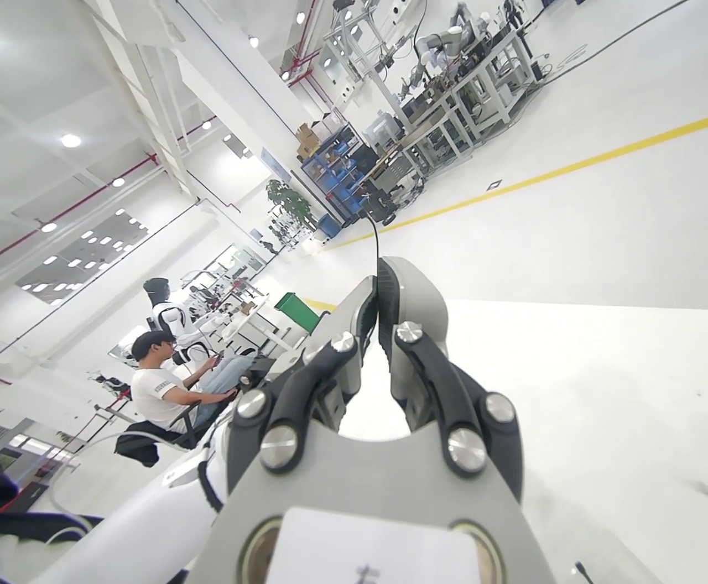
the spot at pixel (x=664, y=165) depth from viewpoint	1.25 m.
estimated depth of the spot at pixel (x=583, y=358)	0.31 m.
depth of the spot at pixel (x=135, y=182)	5.41 m.
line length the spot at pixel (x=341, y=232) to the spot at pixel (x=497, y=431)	5.45 m.
